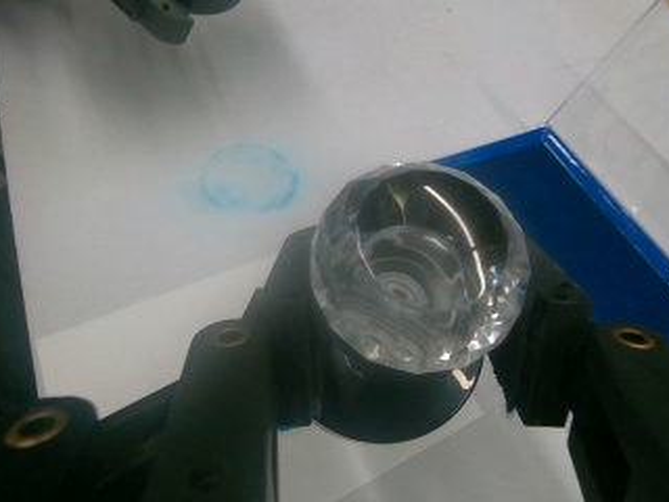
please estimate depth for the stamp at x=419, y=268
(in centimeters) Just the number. 9.0
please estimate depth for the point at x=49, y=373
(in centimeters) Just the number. 18.0
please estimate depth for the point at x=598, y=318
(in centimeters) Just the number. 19.2
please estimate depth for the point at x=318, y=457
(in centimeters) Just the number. 17.0
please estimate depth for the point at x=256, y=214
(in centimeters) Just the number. 22.4
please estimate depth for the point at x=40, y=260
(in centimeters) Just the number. 20.4
